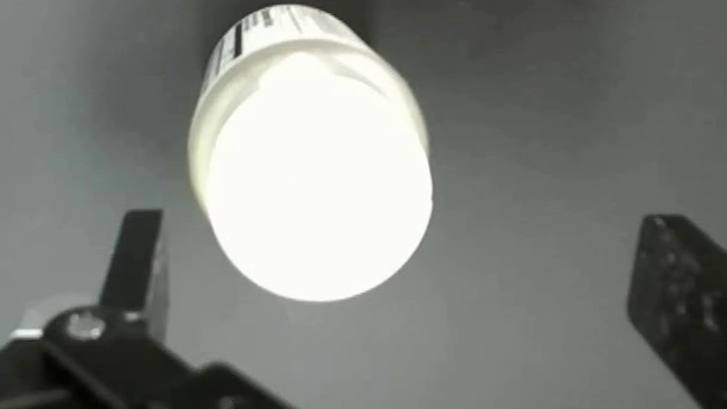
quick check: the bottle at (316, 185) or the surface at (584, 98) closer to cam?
The bottle at (316, 185).
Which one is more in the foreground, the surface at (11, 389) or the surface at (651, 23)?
The surface at (11, 389).
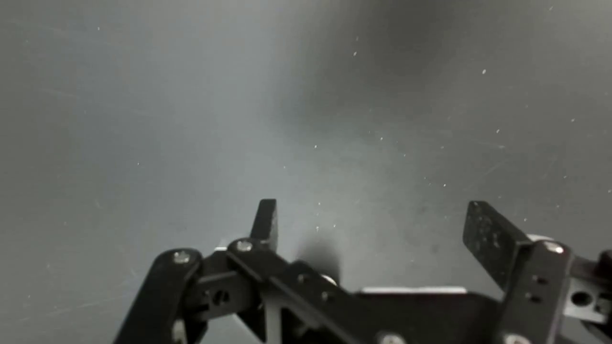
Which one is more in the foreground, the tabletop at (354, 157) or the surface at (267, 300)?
The surface at (267, 300).
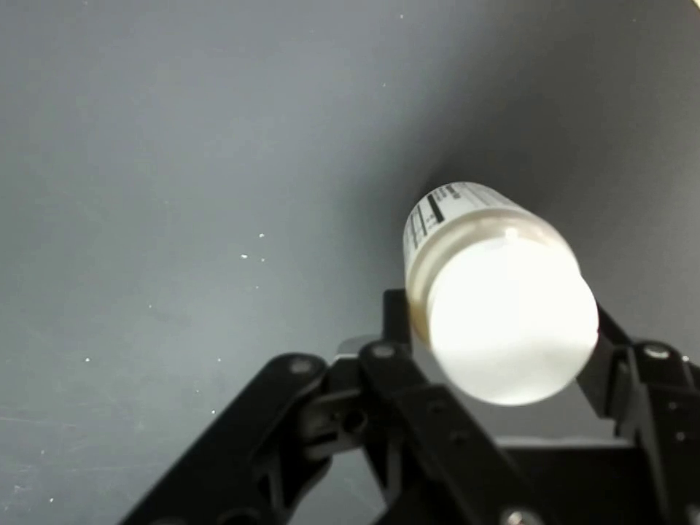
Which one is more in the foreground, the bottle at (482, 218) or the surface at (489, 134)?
The bottle at (482, 218).
